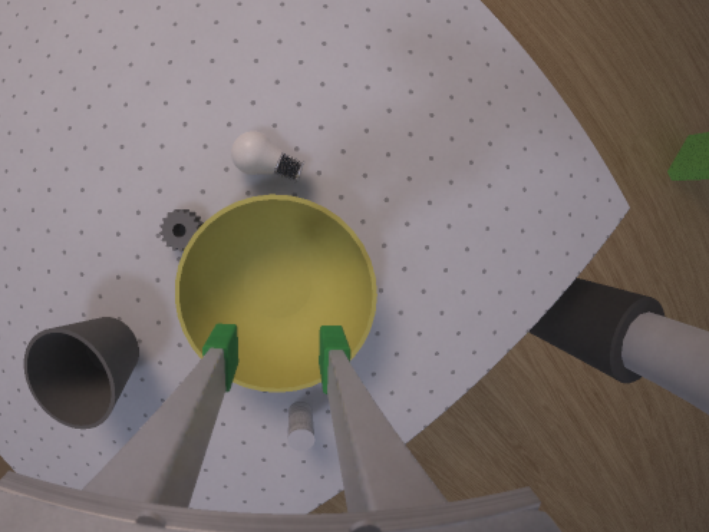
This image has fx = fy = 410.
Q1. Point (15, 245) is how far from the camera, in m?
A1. 0.260 meters

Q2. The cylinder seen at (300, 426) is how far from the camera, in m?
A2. 0.273 meters

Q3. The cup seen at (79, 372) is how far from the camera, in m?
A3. 0.261 meters

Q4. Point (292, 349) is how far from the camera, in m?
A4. 0.290 meters

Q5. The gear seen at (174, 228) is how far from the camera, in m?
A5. 0.268 meters

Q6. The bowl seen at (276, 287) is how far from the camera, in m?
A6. 0.294 meters

